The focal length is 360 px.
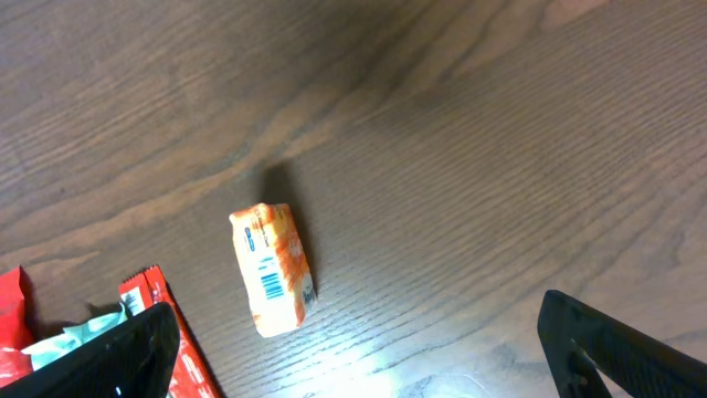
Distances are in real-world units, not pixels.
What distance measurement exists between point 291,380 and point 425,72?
0.239 meters

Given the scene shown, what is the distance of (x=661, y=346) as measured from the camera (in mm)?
64

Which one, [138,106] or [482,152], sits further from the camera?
[138,106]

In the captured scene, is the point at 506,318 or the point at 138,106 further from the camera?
the point at 138,106

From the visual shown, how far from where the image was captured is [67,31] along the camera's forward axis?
27.5 centimetres

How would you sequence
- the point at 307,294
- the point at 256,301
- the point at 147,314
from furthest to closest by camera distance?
the point at 307,294, the point at 256,301, the point at 147,314

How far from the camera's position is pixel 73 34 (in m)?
0.275

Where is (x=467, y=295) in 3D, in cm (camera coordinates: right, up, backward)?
(8.1, -6.8, -24.6)

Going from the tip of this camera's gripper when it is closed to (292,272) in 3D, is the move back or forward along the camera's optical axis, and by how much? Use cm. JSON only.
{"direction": "forward", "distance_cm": 11.7}

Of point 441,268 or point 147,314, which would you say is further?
point 441,268

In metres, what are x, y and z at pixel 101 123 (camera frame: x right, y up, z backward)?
(-0.190, 0.057, -0.271)

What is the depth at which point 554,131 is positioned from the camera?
243mm

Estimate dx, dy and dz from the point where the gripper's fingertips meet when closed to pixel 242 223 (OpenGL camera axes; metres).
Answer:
(-0.062, 0.020, -0.113)

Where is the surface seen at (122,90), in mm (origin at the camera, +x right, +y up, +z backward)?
(-174, 82, -270)

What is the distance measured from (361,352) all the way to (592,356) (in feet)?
0.644

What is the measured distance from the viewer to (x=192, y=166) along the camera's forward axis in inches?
10.41

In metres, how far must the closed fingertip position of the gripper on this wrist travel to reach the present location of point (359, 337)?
0.169

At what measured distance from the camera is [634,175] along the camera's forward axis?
0.779 ft

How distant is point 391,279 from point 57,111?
28.5 centimetres

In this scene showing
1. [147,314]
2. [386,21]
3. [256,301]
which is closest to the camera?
[147,314]

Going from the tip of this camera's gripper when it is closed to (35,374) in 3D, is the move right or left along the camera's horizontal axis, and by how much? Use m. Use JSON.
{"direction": "left", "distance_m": 0.055}

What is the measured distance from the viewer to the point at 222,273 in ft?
0.854

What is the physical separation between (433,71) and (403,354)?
0.199 m

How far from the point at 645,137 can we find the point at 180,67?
1.086 ft

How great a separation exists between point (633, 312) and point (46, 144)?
0.441 metres

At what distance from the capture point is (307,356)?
10.00 inches

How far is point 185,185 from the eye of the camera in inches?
10.41
